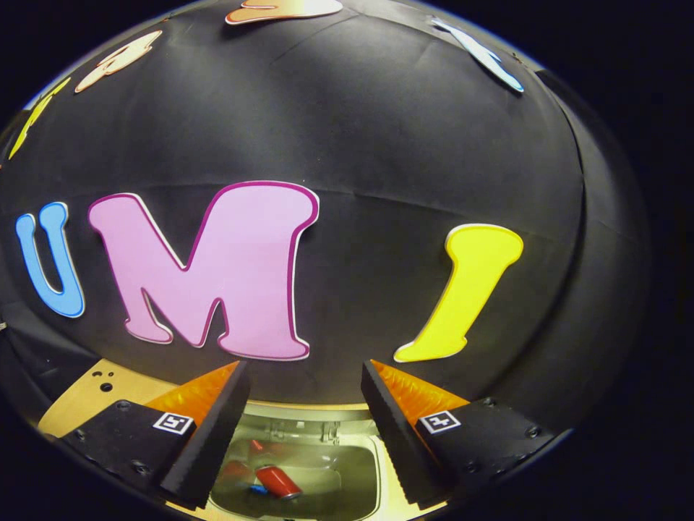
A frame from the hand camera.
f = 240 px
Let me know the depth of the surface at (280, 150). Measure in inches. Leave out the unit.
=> 8.5
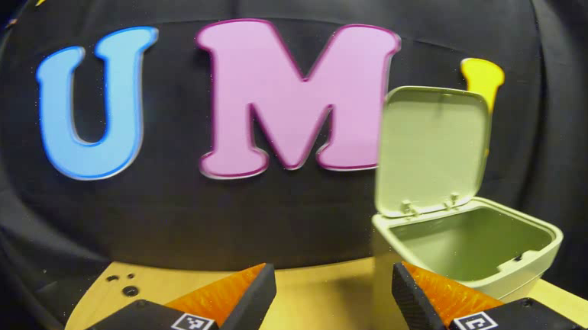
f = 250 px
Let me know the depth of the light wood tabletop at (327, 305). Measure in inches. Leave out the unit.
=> 17.5
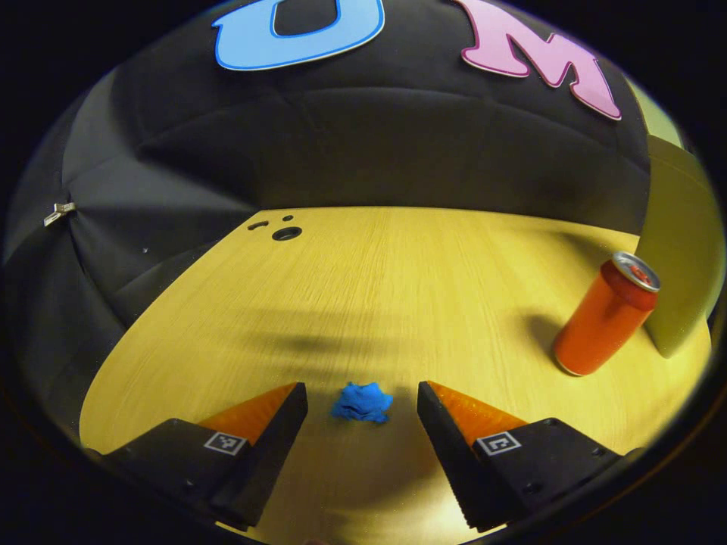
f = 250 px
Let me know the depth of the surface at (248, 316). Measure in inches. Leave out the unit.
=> 9.0
